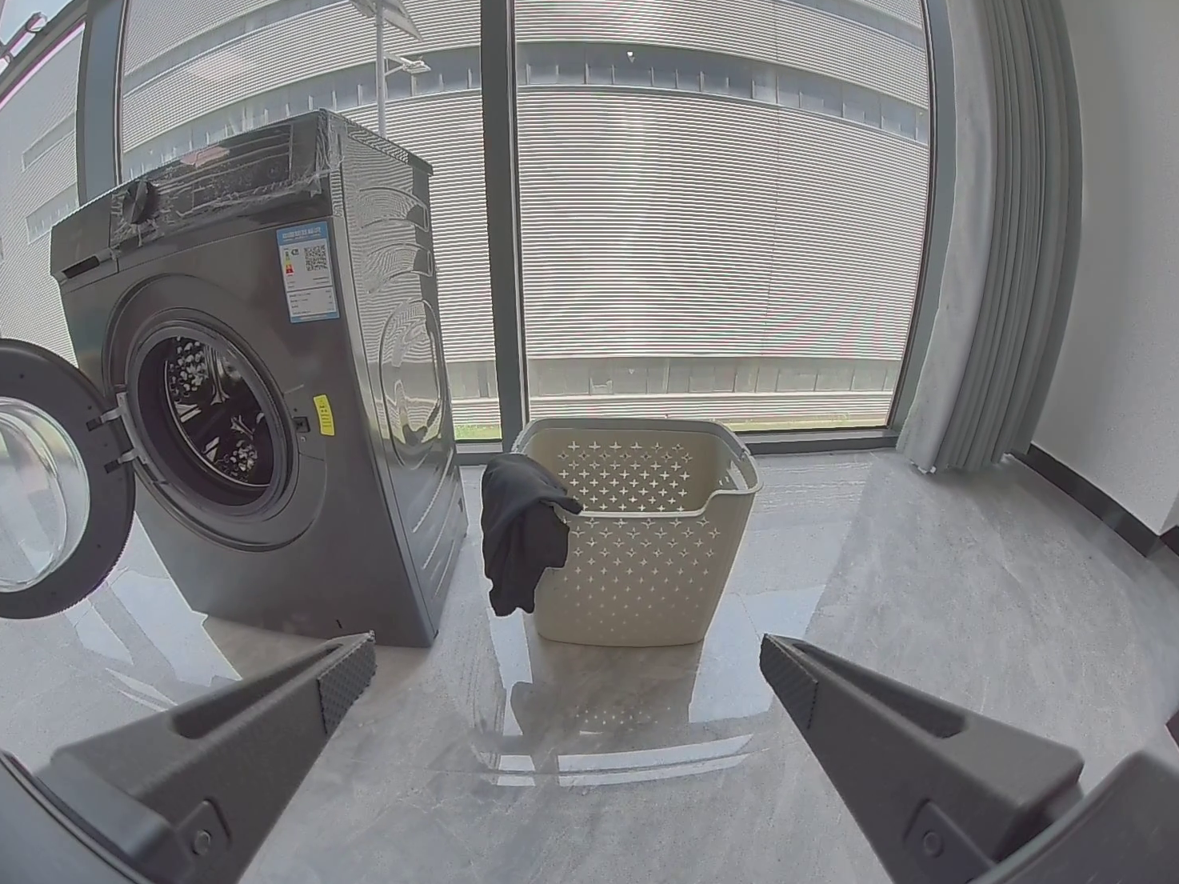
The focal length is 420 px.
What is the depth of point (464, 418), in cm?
132.2
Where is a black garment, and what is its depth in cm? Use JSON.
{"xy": [521, 493], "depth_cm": 53.3}
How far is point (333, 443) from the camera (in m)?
0.499
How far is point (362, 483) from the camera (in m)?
0.525
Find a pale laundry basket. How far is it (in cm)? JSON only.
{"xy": [665, 489], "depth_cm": 80.8}
